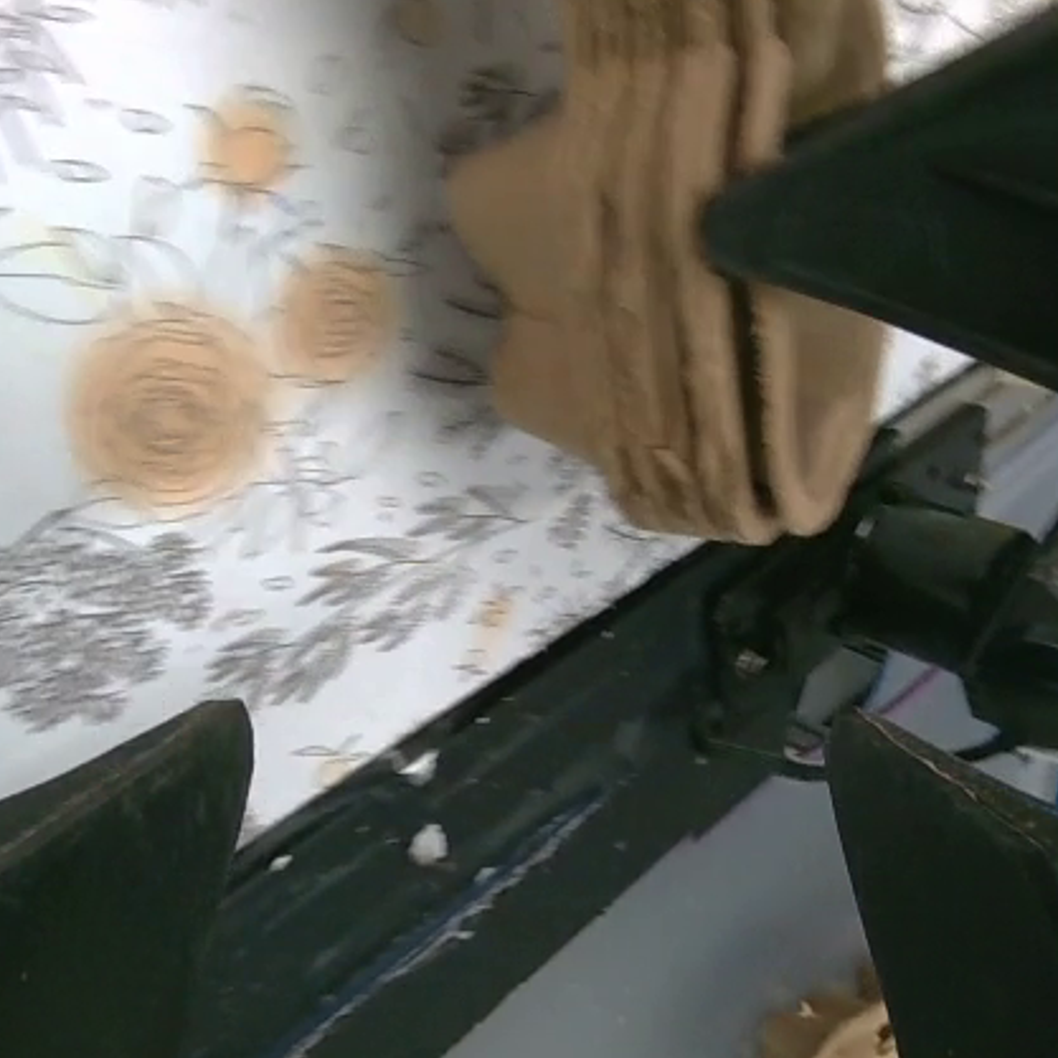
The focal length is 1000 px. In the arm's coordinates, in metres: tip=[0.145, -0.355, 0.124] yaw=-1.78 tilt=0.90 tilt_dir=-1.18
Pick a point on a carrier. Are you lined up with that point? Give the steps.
Carrier: at (658, 275)
Where the gripper would land if lowered vertically: (197, 556)
Error right in the image ≈ 0.052 m
Error up in the image ≈ 0.060 m
Image right, in the arm's axes = (cos(yaw), sin(yaw)) = (cos(-1.78), sin(-1.78)) = (-0.208, -0.978)
Image up, in the arm's axes = (-sin(yaw), cos(yaw)) = (0.978, -0.208)
Move = error right · image right + error up · image up = 0.052 · (-0.208, -0.978) + 0.060 · (0.978, -0.208) = (0.048, -0.063) m
Target = tip + move = (0.145, -0.355) + (0.048, -0.063) = (0.193, -0.418) m
Distance to move = √(0.048² + (-0.063)²) = 0.079 m
Lined up (within 0.02 m)? 0.079 ≥ 0.02, so no
